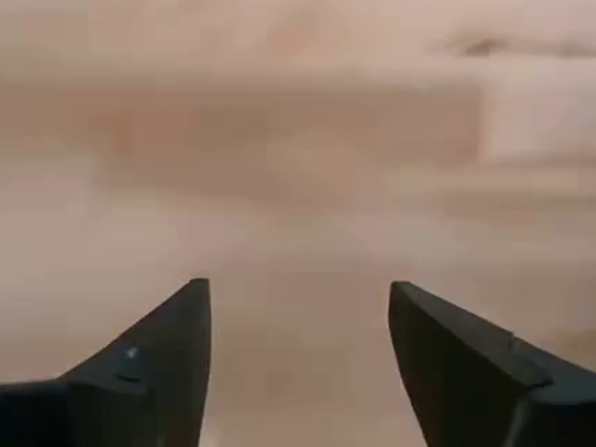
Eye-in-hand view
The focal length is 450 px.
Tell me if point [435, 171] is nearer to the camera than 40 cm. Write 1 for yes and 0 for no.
1
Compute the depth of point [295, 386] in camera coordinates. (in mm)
203 mm
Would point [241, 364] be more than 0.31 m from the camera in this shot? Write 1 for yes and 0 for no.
0
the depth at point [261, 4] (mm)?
205 mm
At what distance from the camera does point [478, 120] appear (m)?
0.207 m
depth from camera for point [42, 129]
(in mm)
201 mm
